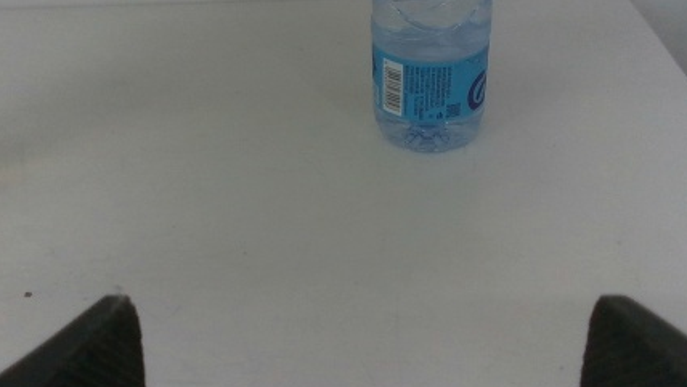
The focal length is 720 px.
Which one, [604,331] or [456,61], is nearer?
[604,331]

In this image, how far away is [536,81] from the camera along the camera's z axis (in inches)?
19.33

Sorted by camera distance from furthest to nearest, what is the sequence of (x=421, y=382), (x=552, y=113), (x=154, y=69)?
(x=154, y=69) > (x=552, y=113) > (x=421, y=382)

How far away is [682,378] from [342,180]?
0.322 metres

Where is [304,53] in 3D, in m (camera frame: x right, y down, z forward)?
(-0.029, -0.103, 0.532)

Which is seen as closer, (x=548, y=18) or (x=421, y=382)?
(x=421, y=382)

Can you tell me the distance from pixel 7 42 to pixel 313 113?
0.266 meters

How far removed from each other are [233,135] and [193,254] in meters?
0.107

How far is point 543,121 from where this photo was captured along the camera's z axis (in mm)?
451

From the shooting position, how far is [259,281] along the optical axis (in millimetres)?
349

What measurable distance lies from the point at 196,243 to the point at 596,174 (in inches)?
8.71

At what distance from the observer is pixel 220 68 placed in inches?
20.36

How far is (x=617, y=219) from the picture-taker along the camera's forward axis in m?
0.377

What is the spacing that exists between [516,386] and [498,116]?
0.203m

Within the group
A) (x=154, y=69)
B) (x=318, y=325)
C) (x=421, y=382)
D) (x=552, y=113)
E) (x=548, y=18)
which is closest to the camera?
(x=421, y=382)

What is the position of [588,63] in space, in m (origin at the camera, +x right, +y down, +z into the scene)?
(0.170, -0.091, 0.507)

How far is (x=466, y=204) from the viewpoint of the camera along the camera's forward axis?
38.9cm

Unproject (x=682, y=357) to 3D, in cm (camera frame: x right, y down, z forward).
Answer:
(4.3, 2.1, 9.5)

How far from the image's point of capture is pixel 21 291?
348mm

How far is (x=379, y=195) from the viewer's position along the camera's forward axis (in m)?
0.398

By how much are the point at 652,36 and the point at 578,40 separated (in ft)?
0.181

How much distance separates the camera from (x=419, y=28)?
1.220 feet

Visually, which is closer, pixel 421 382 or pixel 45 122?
pixel 421 382
